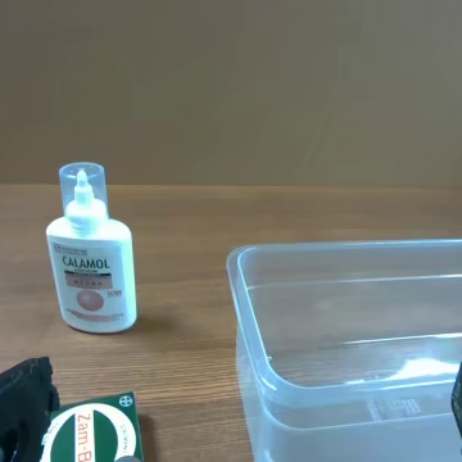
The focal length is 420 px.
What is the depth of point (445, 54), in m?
0.593
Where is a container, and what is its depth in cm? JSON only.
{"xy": [367, 315], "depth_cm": 34.8}
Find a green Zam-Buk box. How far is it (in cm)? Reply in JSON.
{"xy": [94, 431], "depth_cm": 23.7}
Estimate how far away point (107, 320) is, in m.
0.335
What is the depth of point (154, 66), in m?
0.536
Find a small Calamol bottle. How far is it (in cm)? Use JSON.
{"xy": [89, 238], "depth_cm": 29.4}
